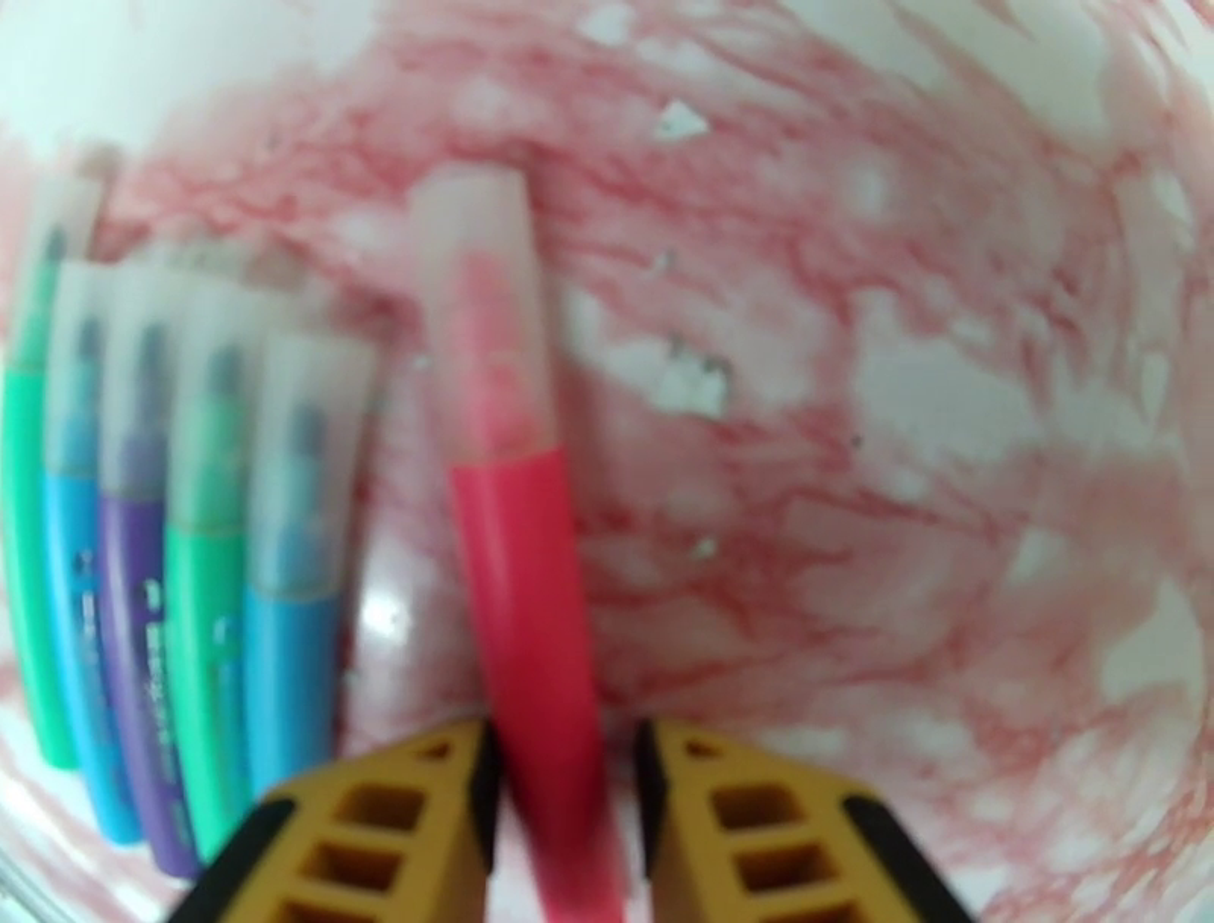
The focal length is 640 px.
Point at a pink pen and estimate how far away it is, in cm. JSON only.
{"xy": [469, 216], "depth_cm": 7.3}
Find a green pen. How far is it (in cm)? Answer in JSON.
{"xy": [229, 322], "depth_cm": 8.3}
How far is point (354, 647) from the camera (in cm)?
9.3
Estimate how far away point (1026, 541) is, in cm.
8.5
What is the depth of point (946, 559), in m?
0.086
